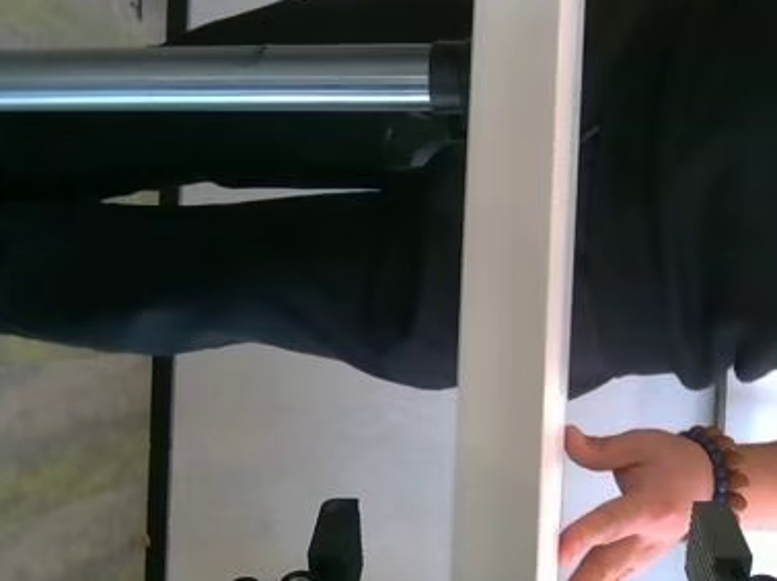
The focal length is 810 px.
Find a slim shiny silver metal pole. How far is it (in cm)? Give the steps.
Position in the image: (368, 76)
Edges: (128, 50), (128, 109)
Apparent size = 109 - 50 = 59 px
True size ≈ 2.6 cm
Depth = focal length * true size / apparent size = 810 * 2.6 / 59 = 35.7 cm
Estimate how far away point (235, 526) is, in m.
1.44
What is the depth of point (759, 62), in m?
0.57
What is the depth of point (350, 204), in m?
0.74
